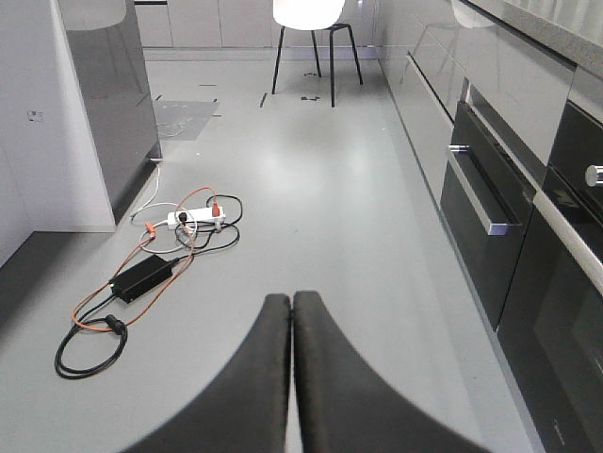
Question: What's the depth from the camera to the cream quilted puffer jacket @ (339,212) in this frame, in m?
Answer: no cream quilted puffer jacket in view

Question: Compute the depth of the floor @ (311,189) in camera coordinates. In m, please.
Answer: 2.04 m

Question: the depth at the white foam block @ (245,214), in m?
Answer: not found

